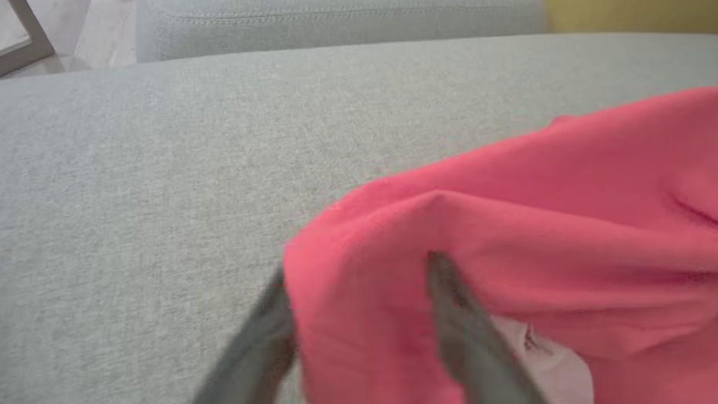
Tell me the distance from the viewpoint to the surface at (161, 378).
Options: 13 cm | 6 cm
13 cm
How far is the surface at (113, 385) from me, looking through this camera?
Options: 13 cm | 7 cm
13 cm
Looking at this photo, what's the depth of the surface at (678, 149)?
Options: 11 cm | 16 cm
11 cm
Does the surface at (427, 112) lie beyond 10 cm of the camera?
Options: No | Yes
Yes
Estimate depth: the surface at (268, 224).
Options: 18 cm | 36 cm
18 cm
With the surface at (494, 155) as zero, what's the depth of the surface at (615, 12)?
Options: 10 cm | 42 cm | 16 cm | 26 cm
42 cm
